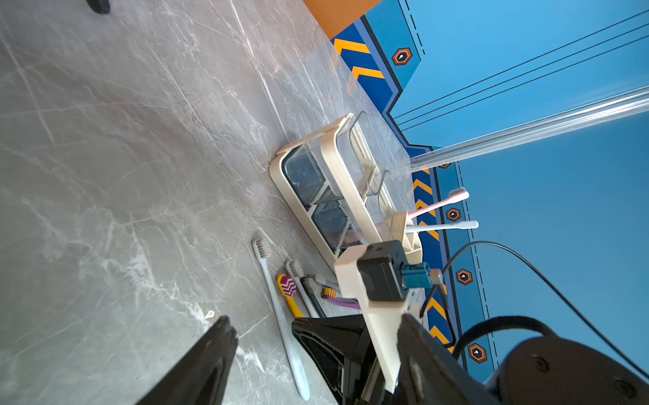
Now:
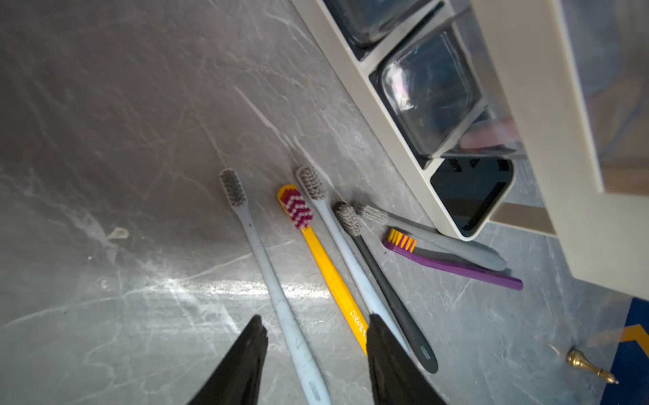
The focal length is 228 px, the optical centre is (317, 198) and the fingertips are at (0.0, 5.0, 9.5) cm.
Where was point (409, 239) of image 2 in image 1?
[333, 291]
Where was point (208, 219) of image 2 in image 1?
[249, 298]
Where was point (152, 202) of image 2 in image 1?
[226, 292]
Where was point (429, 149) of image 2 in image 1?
[334, 244]
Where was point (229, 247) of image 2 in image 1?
[258, 313]
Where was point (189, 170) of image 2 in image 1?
[241, 271]
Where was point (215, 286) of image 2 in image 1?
[253, 342]
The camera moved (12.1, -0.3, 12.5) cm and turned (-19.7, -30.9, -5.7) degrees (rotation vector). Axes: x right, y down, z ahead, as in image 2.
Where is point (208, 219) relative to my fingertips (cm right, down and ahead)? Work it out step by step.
Match in image 1: (249, 298)
Lens distortion: small
Corrected for the turn = (249, 298) rotated by (19.7, 30.9, 5.7) degrees = (371, 211)
Parallax in x = 371 - 208 = 163 px
Pixels from centre = 371 - 317 = 54 px
Depth = (focal length × move right - pixels from centre × move ahead) / parallax = (228 × 12.1 - 54 × 12.5) / 163 = (2758.8 - 675) / 163 = 2083.8 / 163 = 12.8 cm
Right of the camera = (x - centre x) × depth / focal length = (208 - 317) × 12.8 / 228 = -6.1 cm
Down from the camera = (y - centre y) × depth / focal length = (219 - 198) × 12.8 / 228 = 1.2 cm
From the fingertips = (right, down, depth) - fingertips = (-6.1, 1.2, 12.8) - (0.0, 5.0, 9.5) = (-6.1, -3.8, 3.3) cm
Between the fingers? no
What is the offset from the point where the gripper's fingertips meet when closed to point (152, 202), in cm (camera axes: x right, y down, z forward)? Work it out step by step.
Match in image 1: (226, 292)
Lens distortion: small
Corrected for the turn = (226, 292) rotated by (19.7, 30.9, 5.7) degrees = (352, 202)
Parallax in x = 352 - 152 = 200 px
Pixels from centre = 352 - 317 = 35 px
Depth = (focal length × move right - pixels from centre × move ahead) / parallax = (228 × 12.1 - 35 × 12.5) / 200 = (2758.8 - 437.5) / 200 = 2321.3 / 200 = 11.6 cm
Right of the camera = (x - centre x) × depth / focal length = (152 - 317) × 11.6 / 228 = -8.4 cm
Down from the camera = (y - centre y) × depth / focal length = (202 - 198) × 11.6 / 228 = 0.2 cm
From the fingertips = (right, down, depth) - fingertips = (-8.4, 0.2, 11.6) - (0.0, 5.0, 9.5) = (-8.4, -4.8, 2.1) cm
Between the fingers? no
